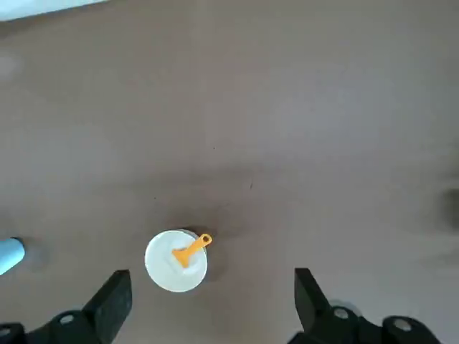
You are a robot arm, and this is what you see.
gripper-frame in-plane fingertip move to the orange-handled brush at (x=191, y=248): left by 64 mm, down by 124 mm
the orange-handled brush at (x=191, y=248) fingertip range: 370 mm
